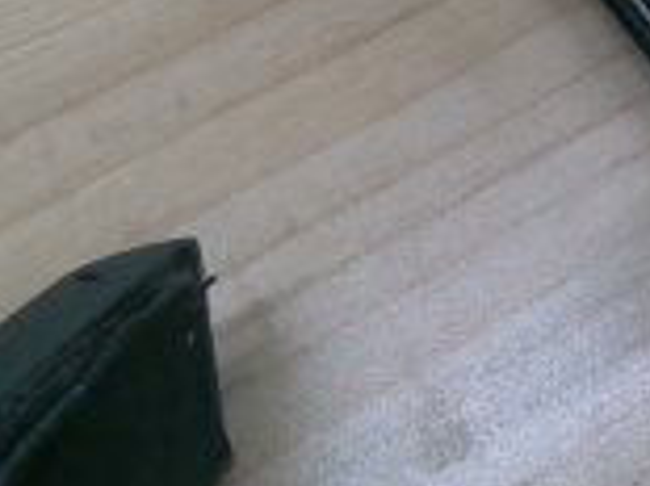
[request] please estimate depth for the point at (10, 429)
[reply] Estimated at 65 millimetres.
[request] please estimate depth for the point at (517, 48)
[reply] Estimated at 114 millimetres.
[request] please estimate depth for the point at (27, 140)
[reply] Estimated at 125 millimetres.
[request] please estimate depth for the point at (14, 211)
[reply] Estimated at 122 millimetres.
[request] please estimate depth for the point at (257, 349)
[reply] Estimated at 108 millimetres.
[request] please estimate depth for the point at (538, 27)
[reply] Estimated at 115 millimetres.
